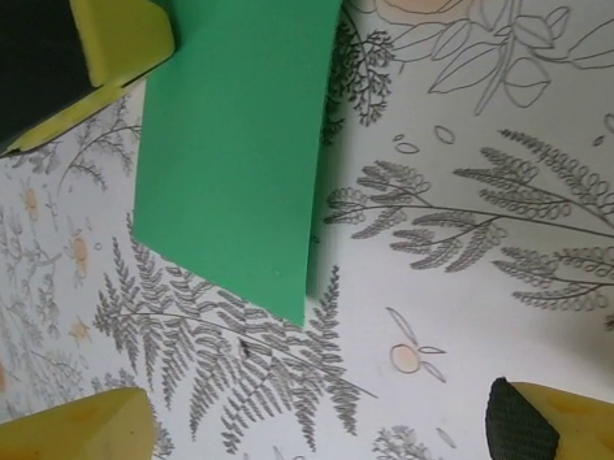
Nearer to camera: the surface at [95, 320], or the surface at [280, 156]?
The surface at [280, 156]
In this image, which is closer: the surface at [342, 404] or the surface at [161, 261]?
The surface at [342, 404]
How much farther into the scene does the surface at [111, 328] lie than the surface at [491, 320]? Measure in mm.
125 mm
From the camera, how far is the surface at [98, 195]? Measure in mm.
228 mm
